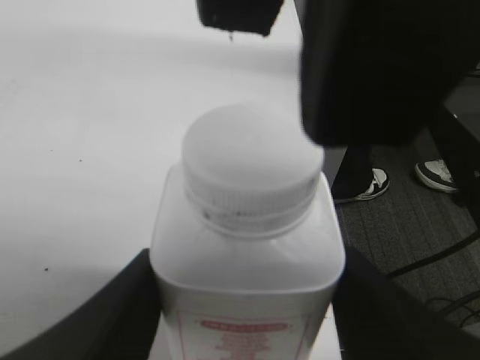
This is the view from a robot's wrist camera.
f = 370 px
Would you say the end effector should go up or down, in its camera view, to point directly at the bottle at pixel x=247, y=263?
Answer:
up
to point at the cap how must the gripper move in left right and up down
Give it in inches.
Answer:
right 0.0, up 1.7
